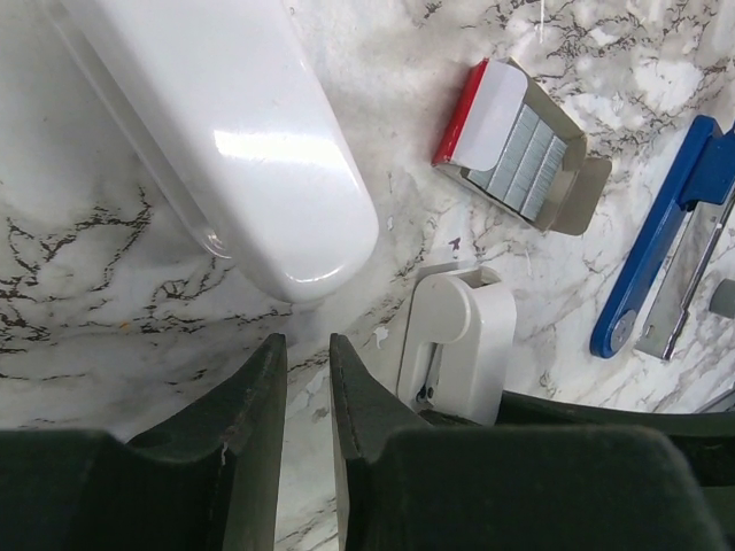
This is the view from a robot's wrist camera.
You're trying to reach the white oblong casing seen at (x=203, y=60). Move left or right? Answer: left
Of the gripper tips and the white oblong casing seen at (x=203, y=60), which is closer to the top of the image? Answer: the white oblong casing seen at (x=203, y=60)
